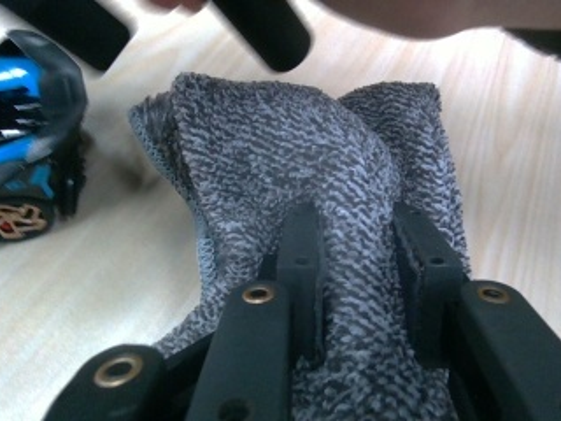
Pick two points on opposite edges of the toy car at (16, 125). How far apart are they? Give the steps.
True size ~ 7.4 cm
Edge pixels: (16, 32), (16, 241)
Size in pixels = 241 - 32 = 209 px
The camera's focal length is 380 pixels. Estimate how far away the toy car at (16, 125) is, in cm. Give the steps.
Depth = focal length * true size / size in pixels = 380 * 7.4 / 209 = 13.5 cm
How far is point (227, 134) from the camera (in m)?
0.088
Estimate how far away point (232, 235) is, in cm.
8.7
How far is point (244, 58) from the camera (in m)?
0.199
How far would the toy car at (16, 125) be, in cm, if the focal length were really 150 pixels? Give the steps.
Depth = focal length * true size / size in pixels = 150 * 7.4 / 209 = 5.3 cm
